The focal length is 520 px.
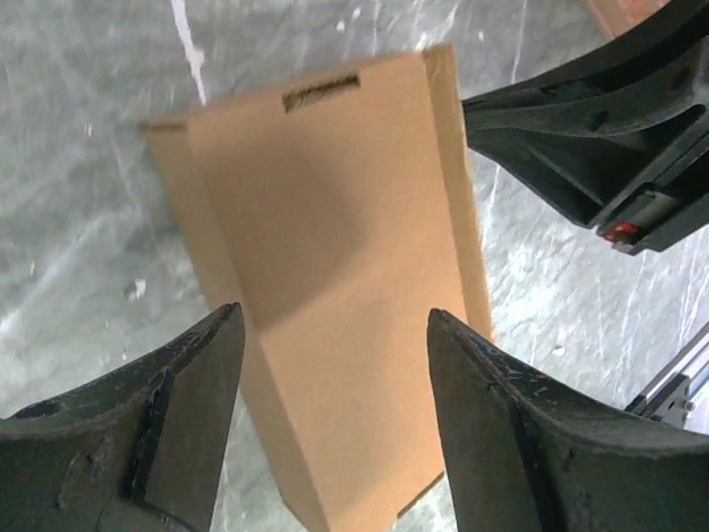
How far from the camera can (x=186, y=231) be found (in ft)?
0.603

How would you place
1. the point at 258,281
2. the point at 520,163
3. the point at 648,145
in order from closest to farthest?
the point at 258,281 < the point at 648,145 < the point at 520,163

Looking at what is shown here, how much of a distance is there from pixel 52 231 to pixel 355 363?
112mm

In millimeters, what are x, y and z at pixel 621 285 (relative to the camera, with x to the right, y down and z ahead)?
(223, 17, 436)

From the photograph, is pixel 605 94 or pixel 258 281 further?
pixel 605 94

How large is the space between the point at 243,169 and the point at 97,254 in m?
0.068

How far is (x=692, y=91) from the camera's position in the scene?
0.146 meters

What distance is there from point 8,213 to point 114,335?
0.055m

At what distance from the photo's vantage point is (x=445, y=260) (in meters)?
0.209

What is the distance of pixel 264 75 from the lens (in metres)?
0.201

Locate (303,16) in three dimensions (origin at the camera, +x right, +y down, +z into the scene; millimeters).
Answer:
(-21, -101, 206)

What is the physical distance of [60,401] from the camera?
0.080 metres

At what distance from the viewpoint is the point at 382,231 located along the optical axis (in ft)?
0.602

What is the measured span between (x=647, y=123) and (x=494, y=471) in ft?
0.423

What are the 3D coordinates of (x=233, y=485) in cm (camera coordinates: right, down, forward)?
(-5.5, 9.8, 23.1)

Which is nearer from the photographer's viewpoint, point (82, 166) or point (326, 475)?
point (82, 166)

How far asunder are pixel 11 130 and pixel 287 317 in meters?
0.102

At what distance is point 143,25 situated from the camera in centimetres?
16.9

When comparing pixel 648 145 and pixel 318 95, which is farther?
pixel 648 145

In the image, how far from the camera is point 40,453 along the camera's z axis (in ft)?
0.178

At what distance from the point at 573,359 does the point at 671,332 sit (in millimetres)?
197

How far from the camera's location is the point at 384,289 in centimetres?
19.0

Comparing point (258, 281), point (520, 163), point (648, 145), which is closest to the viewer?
point (258, 281)
